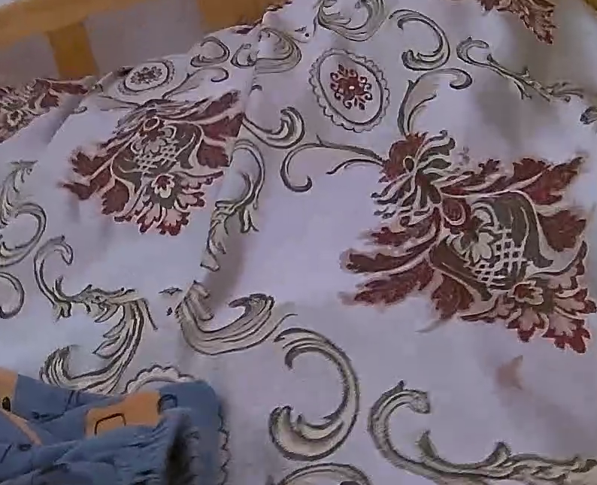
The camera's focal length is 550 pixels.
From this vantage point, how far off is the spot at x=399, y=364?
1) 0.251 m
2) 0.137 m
1
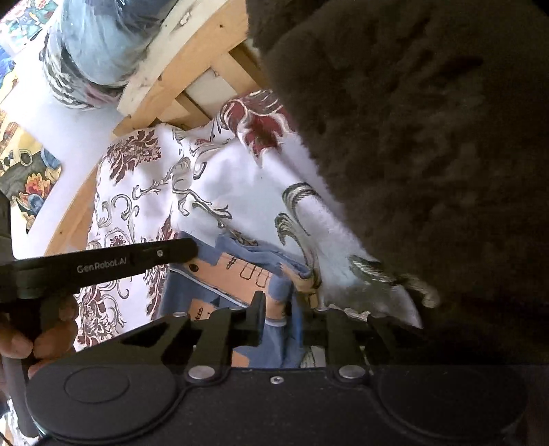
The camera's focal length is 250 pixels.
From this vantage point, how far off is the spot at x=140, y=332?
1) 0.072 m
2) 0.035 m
1
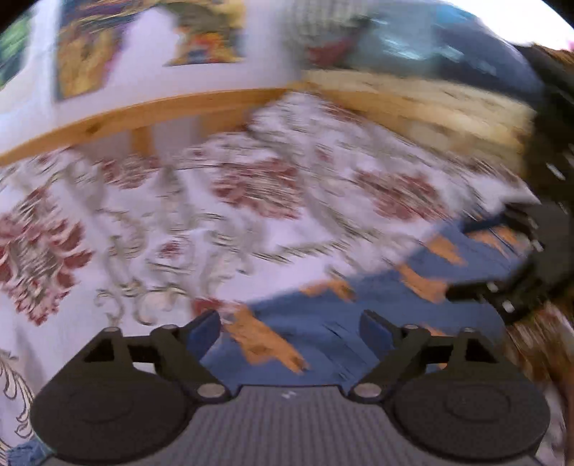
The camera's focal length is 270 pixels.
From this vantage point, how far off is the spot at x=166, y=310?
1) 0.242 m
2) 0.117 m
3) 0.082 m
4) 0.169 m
1
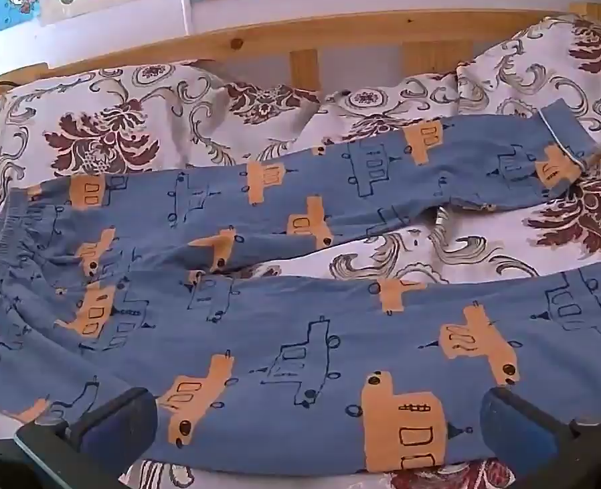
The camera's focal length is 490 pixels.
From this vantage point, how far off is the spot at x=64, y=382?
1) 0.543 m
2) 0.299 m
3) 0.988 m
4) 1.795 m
2
